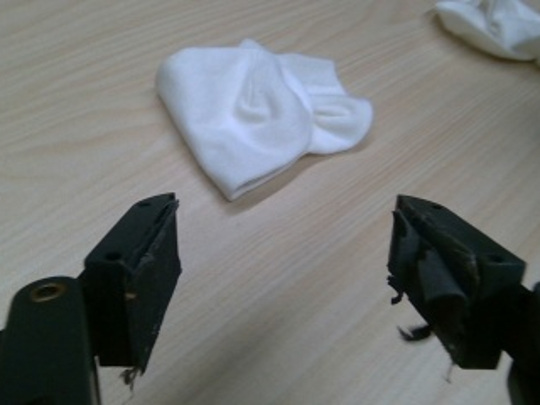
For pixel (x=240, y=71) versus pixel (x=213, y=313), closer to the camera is pixel (x=213, y=313).
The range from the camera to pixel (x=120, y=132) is 18 centimetres.
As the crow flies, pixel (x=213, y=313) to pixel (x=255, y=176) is 6 centimetres.
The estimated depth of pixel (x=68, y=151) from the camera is 17 centimetres.
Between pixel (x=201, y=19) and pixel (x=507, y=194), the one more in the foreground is pixel (x=507, y=194).
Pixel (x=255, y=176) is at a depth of 17 centimetres.
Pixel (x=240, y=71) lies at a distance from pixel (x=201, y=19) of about 8 centimetres.
